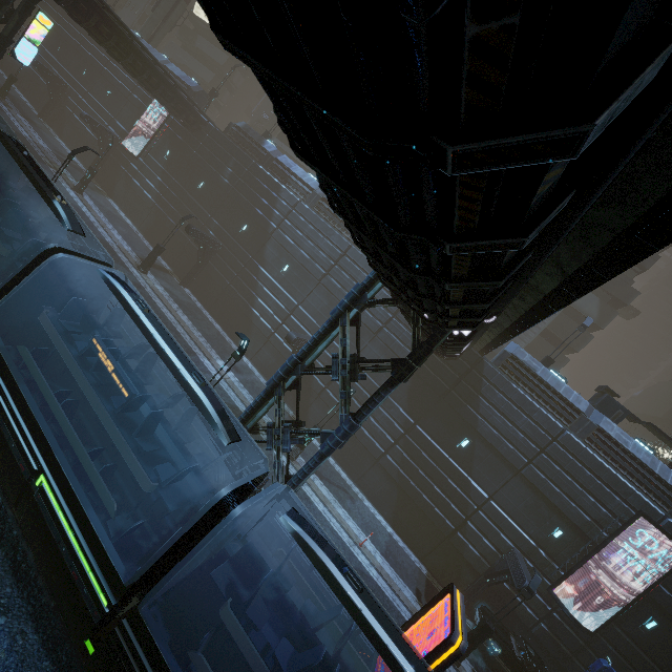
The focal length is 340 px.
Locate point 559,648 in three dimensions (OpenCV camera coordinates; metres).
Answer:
(12.12, 16.97, 18.25)

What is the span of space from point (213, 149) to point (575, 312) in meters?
37.2

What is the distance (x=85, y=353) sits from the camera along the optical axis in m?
8.48

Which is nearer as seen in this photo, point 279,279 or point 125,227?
point 279,279

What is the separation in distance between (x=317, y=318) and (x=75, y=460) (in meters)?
18.3

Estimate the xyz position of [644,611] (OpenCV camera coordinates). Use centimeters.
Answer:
(1608, 1438, 1753)

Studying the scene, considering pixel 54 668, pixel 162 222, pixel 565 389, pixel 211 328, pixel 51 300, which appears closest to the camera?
pixel 54 668

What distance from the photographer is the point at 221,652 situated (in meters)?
7.57

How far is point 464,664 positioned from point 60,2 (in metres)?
42.5

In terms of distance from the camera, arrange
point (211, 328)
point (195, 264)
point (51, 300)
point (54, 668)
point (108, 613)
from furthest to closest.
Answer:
point (195, 264), point (211, 328), point (51, 300), point (54, 668), point (108, 613)

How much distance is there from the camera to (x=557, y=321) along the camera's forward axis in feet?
107

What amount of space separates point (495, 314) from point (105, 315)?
1794 cm

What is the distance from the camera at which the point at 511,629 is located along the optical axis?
1919 cm

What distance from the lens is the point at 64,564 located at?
718cm

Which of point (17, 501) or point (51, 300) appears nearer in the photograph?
point (17, 501)

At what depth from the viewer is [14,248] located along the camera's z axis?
9.81m

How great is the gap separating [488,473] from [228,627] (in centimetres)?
1855

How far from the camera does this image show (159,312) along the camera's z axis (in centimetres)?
2178

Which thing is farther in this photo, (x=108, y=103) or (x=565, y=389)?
(x=108, y=103)

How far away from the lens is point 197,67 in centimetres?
4800

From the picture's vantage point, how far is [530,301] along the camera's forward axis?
809cm

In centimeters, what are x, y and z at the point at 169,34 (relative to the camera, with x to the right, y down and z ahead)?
(-3136, -5688, 6331)

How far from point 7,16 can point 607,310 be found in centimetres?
4933
